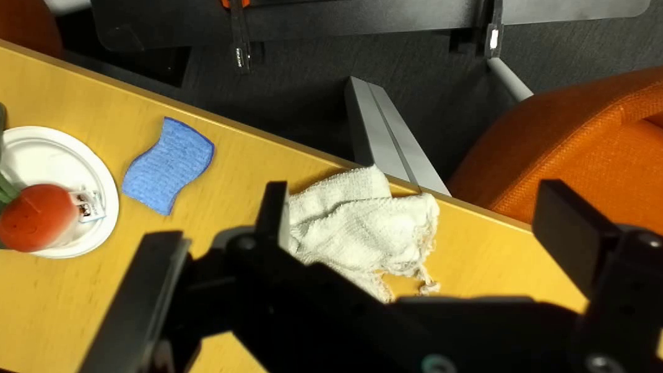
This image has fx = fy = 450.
<question>If a robot asked for the item further right, in the camera's view, chose wrongly, which did it take, the blue wavy sponge or the black cart?</question>
<answer>the blue wavy sponge</answer>
<question>After rotating this photo by 180 degrees, is the black cart to the left or right of the blue wavy sponge?</question>
<answer>left</answer>
<question>In standard image coordinates, where y grows downward, which of the blue wavy sponge or the black cart has the smaller y value?</question>
<answer>the black cart</answer>
